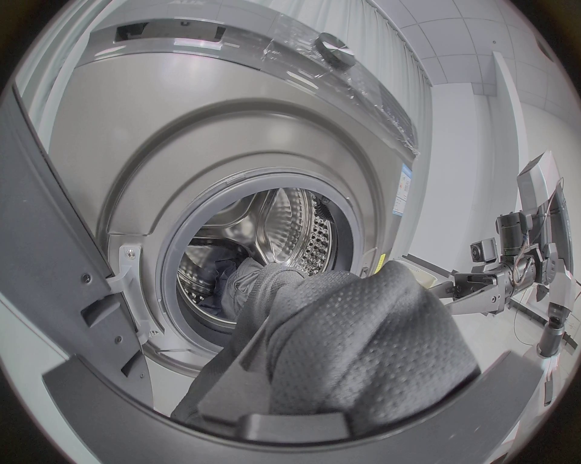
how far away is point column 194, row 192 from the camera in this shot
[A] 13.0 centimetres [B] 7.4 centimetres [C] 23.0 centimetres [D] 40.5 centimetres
[A]

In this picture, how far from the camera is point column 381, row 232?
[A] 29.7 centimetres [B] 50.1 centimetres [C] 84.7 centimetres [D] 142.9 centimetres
[A]

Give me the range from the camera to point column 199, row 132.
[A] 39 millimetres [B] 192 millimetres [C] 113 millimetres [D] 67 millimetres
[C]

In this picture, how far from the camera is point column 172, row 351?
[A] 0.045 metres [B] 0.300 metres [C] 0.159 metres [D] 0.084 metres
[C]

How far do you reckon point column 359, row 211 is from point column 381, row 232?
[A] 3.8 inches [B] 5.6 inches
[A]

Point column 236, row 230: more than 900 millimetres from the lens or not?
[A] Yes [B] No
[B]

